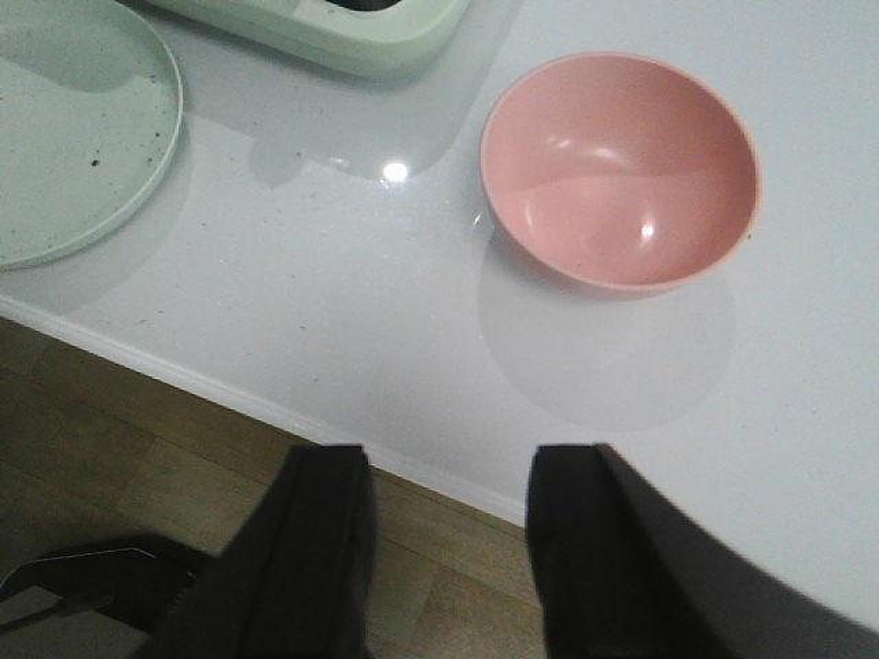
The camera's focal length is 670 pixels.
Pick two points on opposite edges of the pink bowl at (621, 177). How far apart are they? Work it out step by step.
True span ≈ 13.3 cm
Opposite edges: (485, 127), (753, 216)
Span in the image = √((753 - 485)² + (216 - 127)²) = 282 px
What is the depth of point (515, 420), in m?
0.338
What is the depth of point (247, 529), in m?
0.088
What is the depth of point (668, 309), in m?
0.363
